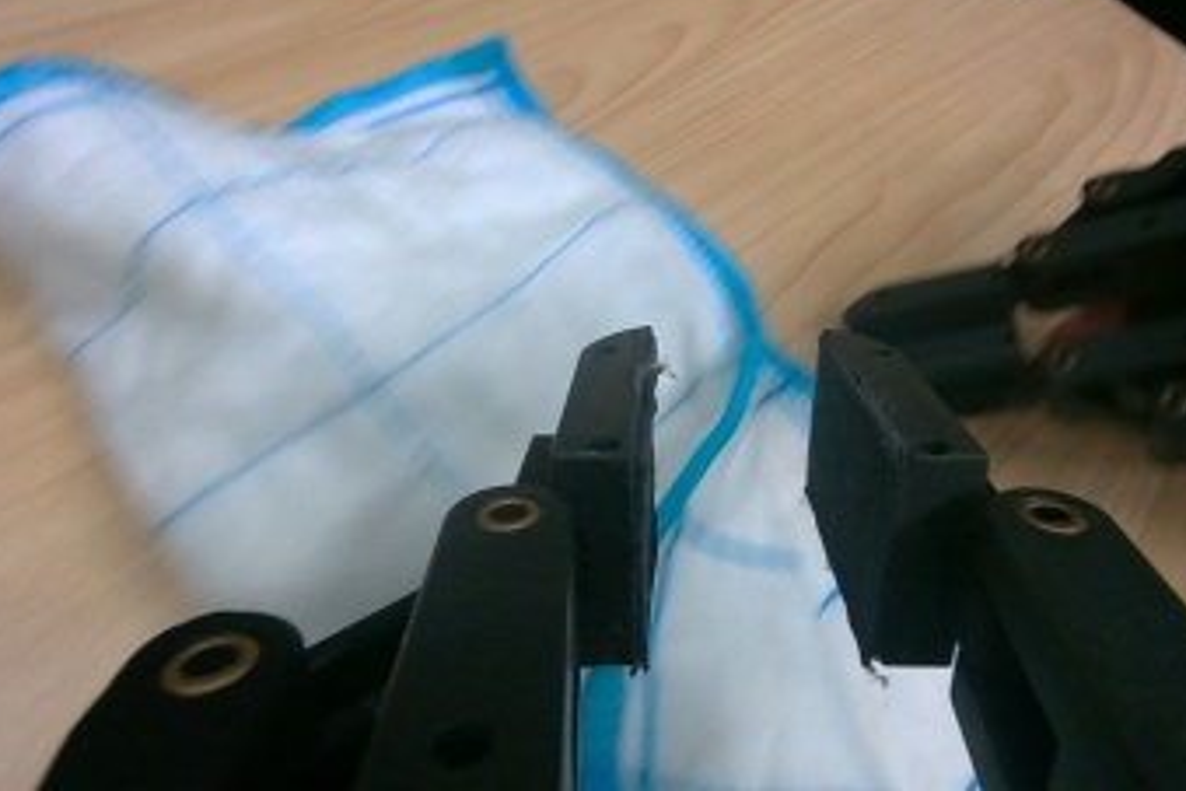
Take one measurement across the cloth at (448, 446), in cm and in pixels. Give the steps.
Actual size ≈ 14.3 cm
Edges: (206, 602), (734, 264)
Apparent size = √((734 - 206)² + (602 - 264)²) = 627 px
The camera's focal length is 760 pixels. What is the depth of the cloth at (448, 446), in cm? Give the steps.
Depth = focal length × actual size / apparent size = 760 × 14.3 / 627 = 17.3 cm
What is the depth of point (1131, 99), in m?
0.319
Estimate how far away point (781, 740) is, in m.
0.151
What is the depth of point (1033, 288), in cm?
18.0
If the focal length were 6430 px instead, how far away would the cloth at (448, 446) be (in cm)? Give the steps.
Depth = focal length × actual size / apparent size = 6430 × 14.3 / 627 = 146.6 cm
